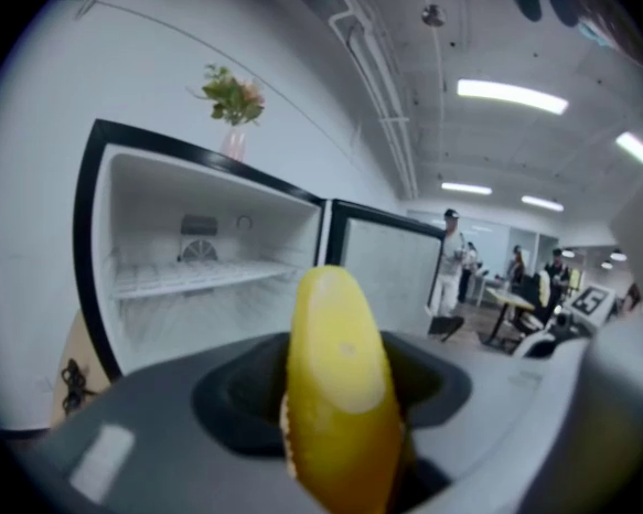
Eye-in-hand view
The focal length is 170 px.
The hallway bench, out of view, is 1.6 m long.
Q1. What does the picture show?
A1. A yellow object is held up close to the camera in front of an open, empty fridge or freezer, with people and equipment in a bright room behind.

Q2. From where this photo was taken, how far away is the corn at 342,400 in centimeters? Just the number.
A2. 6.0

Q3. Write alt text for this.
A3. Yellow object in a gripper before an open, empty fridge.

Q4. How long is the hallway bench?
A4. The hallway bench is 1.6 m long.

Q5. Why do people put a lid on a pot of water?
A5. A lid keeps heat in, so the water boils sooner.

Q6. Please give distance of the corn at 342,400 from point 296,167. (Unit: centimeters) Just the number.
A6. 140.8

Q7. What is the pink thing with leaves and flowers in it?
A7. It is a vase.

